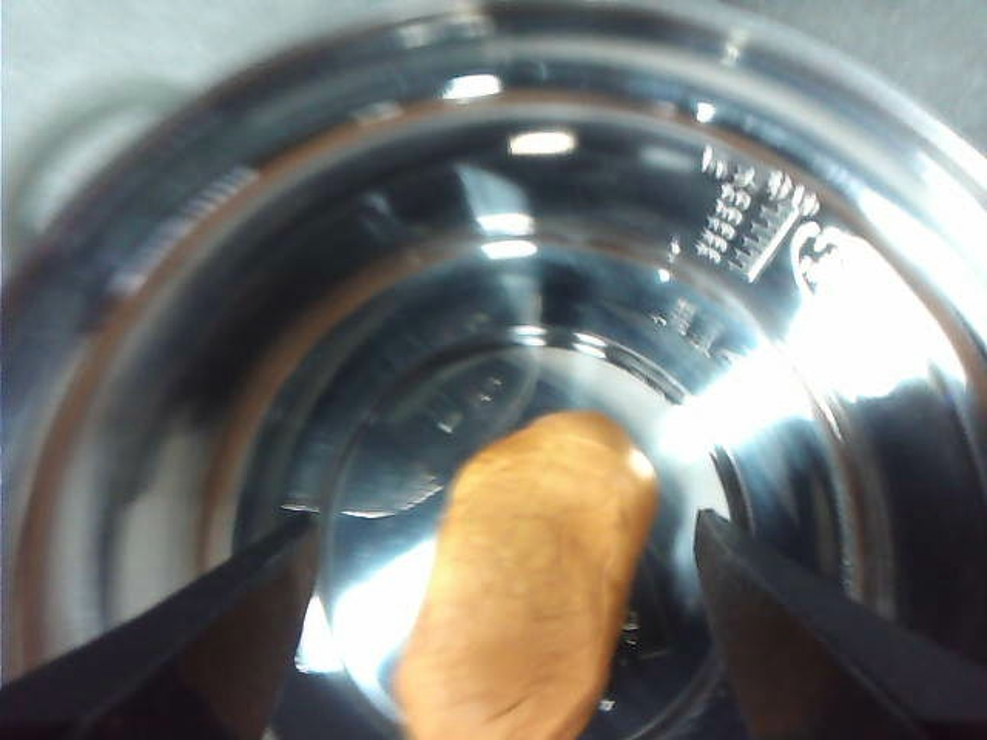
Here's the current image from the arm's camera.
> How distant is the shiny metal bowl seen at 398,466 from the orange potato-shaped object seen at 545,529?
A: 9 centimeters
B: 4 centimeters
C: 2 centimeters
A
